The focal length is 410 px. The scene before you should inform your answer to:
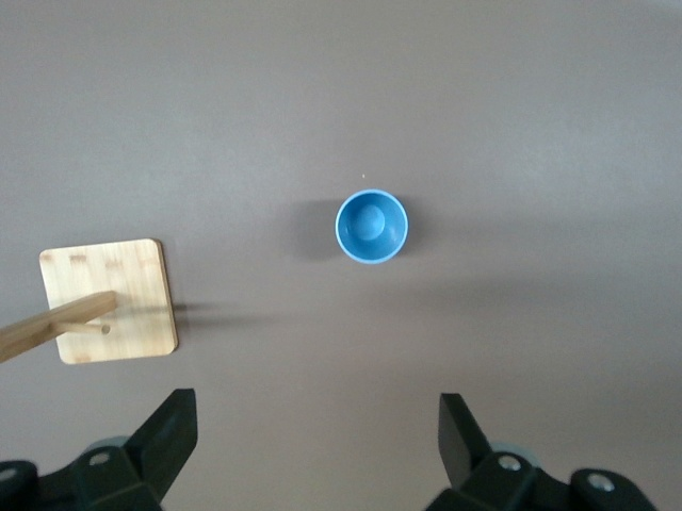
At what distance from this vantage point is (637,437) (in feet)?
1.945

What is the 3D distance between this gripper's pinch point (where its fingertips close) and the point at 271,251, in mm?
403

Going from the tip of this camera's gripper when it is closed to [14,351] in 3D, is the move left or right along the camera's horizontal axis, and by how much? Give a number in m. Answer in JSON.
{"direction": "left", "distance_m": 0.286}

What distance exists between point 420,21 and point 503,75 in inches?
4.92

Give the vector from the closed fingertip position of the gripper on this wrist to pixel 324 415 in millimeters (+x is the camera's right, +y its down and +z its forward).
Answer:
(-18, 158, 419)

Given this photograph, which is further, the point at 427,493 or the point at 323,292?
the point at 427,493

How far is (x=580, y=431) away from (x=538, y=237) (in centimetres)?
29.1

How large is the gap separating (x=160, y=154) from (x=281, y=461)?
456 mm

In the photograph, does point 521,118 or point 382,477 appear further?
point 382,477

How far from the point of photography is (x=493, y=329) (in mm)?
569

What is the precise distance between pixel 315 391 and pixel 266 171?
12.11 inches

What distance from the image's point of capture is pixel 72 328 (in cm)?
41.7

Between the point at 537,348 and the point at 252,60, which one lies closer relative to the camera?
the point at 252,60

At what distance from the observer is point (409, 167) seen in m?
0.538

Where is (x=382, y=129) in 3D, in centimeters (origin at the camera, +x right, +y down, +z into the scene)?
(4.8, -16.8, 53.1)

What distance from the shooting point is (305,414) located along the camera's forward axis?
0.583m

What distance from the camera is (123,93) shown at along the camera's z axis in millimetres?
521

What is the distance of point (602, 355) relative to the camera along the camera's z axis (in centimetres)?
57.6

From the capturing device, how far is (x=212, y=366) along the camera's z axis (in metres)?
0.572

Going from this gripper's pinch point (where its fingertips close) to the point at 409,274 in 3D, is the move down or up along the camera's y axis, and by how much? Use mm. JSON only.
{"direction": "up", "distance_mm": 43}

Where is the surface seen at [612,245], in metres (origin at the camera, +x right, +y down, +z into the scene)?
(0.363, -0.020, 0.555)

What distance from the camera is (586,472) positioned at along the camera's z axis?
0.099 m

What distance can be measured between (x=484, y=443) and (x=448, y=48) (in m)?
0.521

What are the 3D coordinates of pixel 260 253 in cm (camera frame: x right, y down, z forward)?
(-11.2, -0.8, 55.1)

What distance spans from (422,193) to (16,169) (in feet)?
1.740
